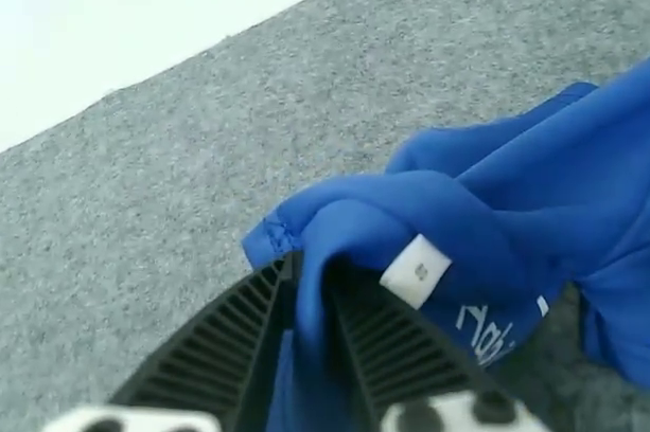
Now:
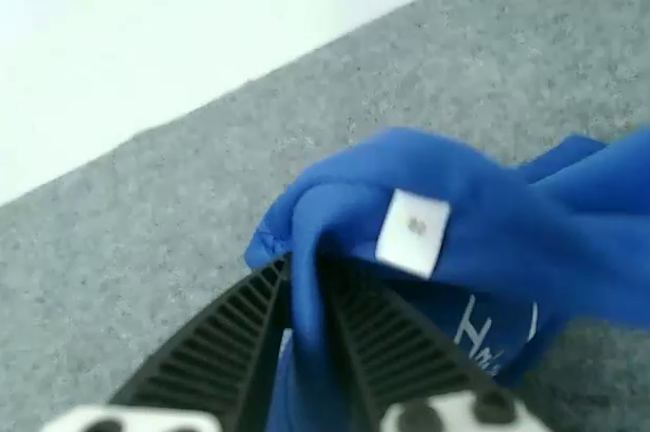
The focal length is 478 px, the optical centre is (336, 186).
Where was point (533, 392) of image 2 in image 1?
[529, 357]
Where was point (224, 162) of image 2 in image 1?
[199, 121]
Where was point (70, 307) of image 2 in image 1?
[32, 275]
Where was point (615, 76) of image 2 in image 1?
[621, 22]
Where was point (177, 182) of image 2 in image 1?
[149, 143]
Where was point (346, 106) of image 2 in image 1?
[330, 60]
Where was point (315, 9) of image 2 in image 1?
out of view
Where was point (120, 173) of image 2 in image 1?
[89, 135]
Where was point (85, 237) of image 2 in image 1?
[50, 202]
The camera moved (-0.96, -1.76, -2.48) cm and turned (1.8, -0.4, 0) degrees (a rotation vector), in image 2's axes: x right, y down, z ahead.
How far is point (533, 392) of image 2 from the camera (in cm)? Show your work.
In image 1: (529, 357)
Lens distortion: small
With the camera's turn undone = (529, 357) rotated by (-1.8, 0.4, 0) degrees = (535, 375)
Parallax in y = 375 - 392 = -17 px
Pixels from centre = 375 - 186 = 189 px
Depth = (focal length · move down - pixels from centre · move ahead) / parallax = (478 · (-1.76) - 189 · (-2.48)) / (-17) = (-841.28 - (-468.72)) / (-17) = -372.56 / (-17) = 21.9 cm
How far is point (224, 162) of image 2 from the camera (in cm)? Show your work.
In image 1: (199, 121)
Lens distortion: small
With the camera's turn undone = (199, 121) rotated by (-1.8, 0.4, 0) degrees = (203, 136)
Parallax in y = 136 - 162 = -26 px
Pixels from centre = 136 - 186 = -50 px
Depth = (focal length · move down - pixels from centre · move ahead) / parallax = (478 · (-1.76) - (-50) · (-2.48)) / (-26) = (-841.28 - 124) / (-26) = -965.28 / (-26) = 37.1 cm
